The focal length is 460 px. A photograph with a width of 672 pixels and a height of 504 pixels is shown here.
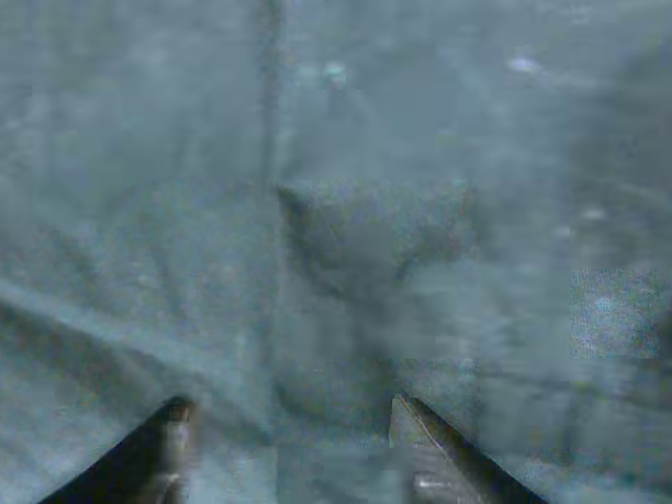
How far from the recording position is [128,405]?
13.1cm

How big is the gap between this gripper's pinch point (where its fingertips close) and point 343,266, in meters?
0.038

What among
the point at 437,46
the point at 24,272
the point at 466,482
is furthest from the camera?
the point at 24,272

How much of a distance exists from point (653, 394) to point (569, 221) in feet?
0.161

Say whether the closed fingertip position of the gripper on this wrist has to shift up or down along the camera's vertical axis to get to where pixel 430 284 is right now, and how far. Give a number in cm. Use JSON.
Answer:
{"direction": "up", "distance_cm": 2.6}

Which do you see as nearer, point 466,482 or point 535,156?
point 466,482

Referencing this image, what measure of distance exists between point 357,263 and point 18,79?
95 mm

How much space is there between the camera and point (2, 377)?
13.1 centimetres

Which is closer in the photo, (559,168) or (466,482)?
(466,482)

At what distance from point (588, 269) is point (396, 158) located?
5.2 cm

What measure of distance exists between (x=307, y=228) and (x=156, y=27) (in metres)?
0.058

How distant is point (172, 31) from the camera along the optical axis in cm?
9.9

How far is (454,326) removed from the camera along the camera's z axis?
117 mm

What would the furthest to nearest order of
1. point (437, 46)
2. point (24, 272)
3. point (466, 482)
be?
point (24, 272) > point (437, 46) > point (466, 482)

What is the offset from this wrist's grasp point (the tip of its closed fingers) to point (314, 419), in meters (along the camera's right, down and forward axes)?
(0.002, 0.013, 0.034)

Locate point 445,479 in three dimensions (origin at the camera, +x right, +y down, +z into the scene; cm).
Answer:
(1.6, 3.3, 6.8)

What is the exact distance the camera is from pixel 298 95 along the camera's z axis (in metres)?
0.102

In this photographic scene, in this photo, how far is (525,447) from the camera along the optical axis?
12.3cm

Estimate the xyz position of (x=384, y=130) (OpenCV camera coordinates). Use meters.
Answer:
(0.011, -0.027, 0.104)

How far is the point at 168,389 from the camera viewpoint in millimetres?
127

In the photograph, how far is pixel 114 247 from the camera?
116mm

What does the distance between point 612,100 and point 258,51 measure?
0.076 metres

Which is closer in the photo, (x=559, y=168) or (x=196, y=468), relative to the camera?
(x=559, y=168)

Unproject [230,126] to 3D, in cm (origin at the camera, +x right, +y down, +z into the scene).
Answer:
(-2.5, -2.9, 10.5)

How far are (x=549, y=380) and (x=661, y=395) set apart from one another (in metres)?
0.026

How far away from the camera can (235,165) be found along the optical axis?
0.354ft

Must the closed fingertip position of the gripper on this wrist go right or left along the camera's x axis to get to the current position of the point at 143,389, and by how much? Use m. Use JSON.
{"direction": "left", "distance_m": 0.048}
